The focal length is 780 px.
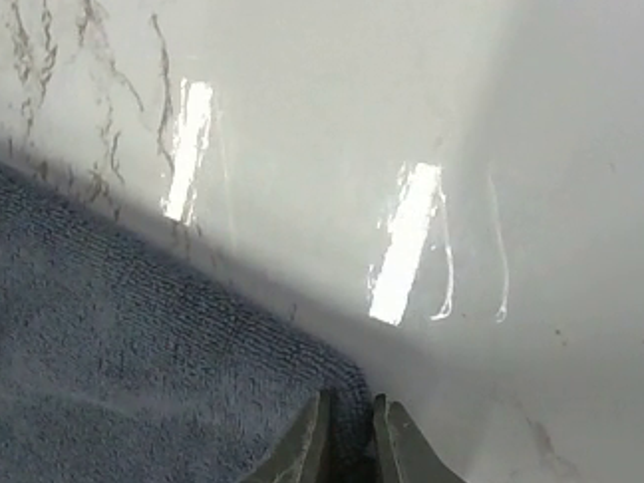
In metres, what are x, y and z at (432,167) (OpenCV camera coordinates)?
(0.021, -0.014, 0.150)

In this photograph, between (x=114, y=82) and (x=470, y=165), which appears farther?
(x=114, y=82)

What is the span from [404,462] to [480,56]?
75mm

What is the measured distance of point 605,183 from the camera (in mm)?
134

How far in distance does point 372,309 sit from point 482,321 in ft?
0.077

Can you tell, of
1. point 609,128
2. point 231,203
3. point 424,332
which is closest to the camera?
point 609,128

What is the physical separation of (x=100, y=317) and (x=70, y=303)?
0.011 metres

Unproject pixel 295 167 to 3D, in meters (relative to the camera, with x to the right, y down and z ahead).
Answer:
(-0.005, -0.015, 0.166)

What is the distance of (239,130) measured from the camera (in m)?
0.172

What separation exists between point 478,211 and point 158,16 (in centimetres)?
8.7

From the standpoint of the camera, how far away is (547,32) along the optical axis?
136 mm

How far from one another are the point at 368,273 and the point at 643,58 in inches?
2.55

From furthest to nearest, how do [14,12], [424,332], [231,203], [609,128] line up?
[14,12] → [231,203] → [424,332] → [609,128]

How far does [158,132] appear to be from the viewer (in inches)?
7.24

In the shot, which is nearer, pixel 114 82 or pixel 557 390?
pixel 557 390

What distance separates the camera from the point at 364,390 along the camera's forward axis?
0.159 metres

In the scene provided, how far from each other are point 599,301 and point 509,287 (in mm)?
17

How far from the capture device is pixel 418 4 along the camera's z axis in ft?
0.486

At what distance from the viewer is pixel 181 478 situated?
7.34 inches

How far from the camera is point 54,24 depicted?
0.197m

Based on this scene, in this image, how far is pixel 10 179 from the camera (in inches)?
8.15

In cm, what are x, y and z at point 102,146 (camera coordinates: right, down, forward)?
(-5.3, -2.3, 19.4)
